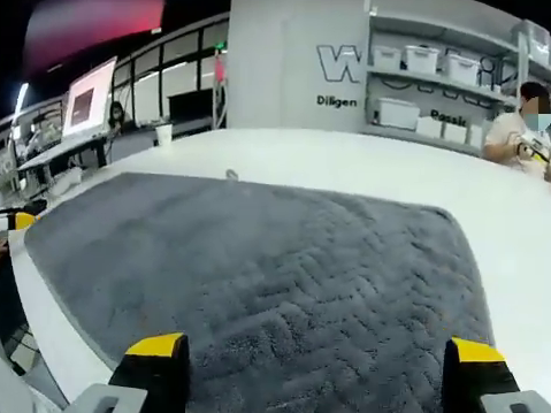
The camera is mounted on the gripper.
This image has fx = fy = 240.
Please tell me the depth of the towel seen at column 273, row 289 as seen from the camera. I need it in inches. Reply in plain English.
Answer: In camera coordinates, the towel seen at column 273, row 289 has a depth of 7.1in.
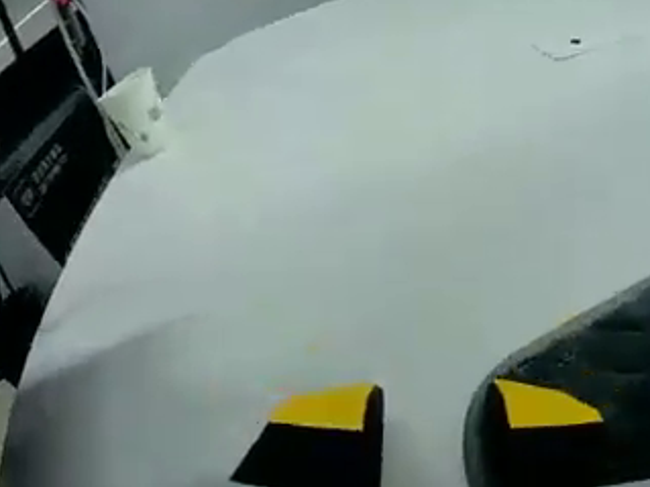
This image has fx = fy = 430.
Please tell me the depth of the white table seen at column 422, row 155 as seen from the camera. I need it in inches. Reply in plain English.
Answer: In camera coordinates, the white table seen at column 422, row 155 has a depth of 9.5in.
